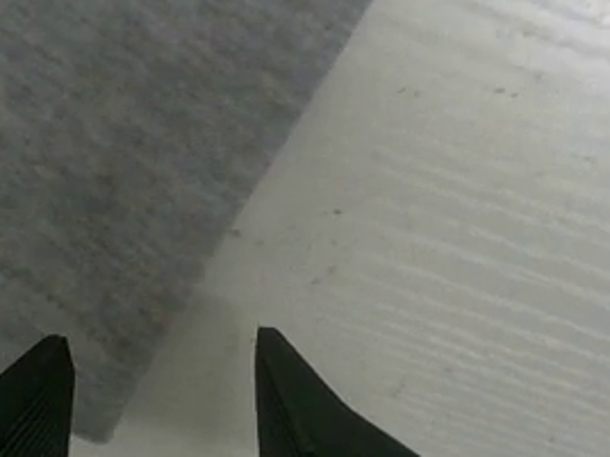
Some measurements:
The direct distance between the surface at (404, 410) and the surface at (458, 380) works out to 1.1 cm.
In the real scene, the surface at (499, 48) and the surface at (139, 421) are separated by 9.4 cm, point to point.
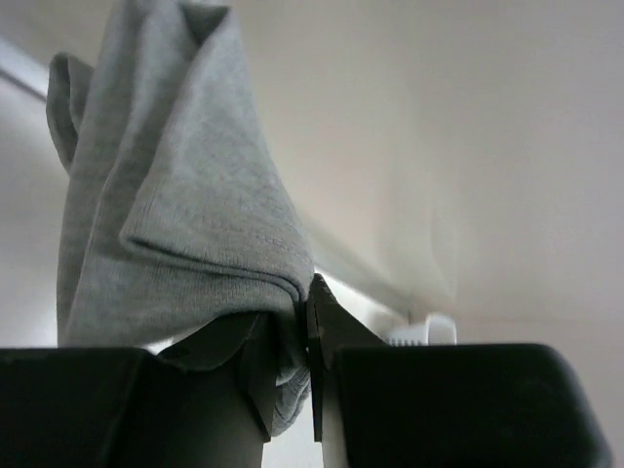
The direct distance between the surface at (481, 278) and the surface at (64, 282) works out to 58.7 cm.
In the real scene, the surface at (219, 40) and the surface at (331, 194) are separated by 26.5 cm, point to point.
